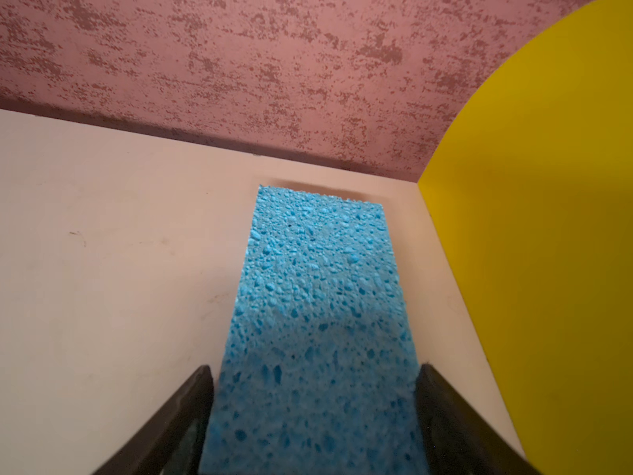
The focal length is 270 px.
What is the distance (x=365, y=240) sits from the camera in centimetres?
14.2

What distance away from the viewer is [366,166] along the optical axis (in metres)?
0.347

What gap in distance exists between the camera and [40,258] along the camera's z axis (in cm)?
11.6

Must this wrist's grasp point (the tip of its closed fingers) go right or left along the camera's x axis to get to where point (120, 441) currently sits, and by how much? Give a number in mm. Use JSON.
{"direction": "left", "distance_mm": 60}

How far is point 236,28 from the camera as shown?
0.791 ft

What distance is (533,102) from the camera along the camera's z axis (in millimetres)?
125

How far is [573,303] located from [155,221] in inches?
7.42

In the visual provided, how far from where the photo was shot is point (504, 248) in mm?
132

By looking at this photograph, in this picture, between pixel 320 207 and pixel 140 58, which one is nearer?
pixel 320 207

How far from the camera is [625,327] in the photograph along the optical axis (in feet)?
0.284

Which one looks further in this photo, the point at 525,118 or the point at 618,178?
the point at 525,118

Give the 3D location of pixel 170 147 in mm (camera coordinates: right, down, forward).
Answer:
(-103, -59, 183)

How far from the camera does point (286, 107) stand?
0.964ft

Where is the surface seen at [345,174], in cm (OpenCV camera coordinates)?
(2.2, -4.6, 20.6)

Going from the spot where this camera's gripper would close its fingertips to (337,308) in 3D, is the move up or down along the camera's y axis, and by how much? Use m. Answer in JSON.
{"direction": "up", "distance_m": 0.020}

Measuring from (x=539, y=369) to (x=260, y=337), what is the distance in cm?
11.1

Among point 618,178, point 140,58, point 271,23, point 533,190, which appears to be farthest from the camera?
point 140,58

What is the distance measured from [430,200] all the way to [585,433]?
13.7 centimetres

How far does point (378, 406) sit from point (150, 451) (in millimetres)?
68

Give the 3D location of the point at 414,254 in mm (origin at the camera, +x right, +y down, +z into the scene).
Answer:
(60, 10, 168)

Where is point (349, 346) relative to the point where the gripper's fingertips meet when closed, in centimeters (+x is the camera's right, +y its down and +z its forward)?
(1.6, -0.9, 0.9)

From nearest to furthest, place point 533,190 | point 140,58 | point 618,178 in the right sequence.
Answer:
point 618,178, point 533,190, point 140,58

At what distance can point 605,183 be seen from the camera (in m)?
0.095

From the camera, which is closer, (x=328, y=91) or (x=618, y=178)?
(x=618, y=178)

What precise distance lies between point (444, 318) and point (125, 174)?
0.199 m

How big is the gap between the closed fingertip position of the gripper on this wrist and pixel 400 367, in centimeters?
3.6
